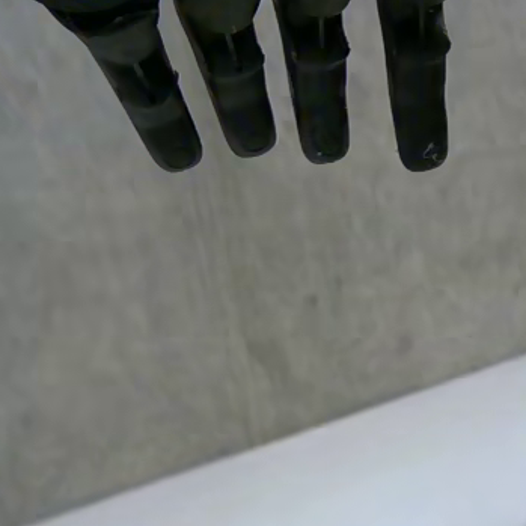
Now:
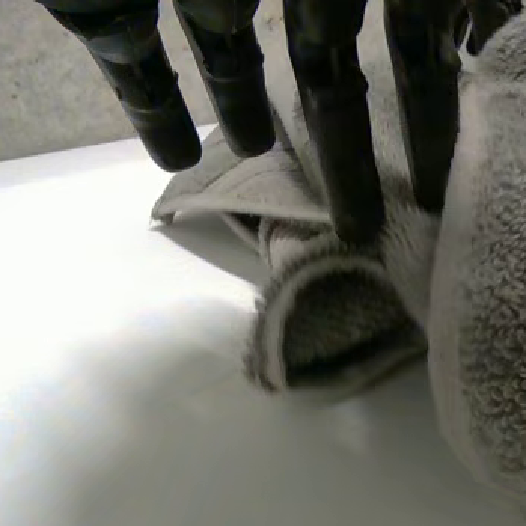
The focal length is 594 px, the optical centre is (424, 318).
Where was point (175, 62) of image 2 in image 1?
[446, 330]
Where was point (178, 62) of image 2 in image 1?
[448, 329]
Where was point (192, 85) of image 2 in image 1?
[457, 345]
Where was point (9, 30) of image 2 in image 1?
[339, 327]
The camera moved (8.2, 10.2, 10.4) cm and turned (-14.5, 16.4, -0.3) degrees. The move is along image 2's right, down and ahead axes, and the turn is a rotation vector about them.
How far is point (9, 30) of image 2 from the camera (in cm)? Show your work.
Match in image 1: (339, 327)
Lens distortion: too large to triangulate
Depth ≈ 54.4 cm
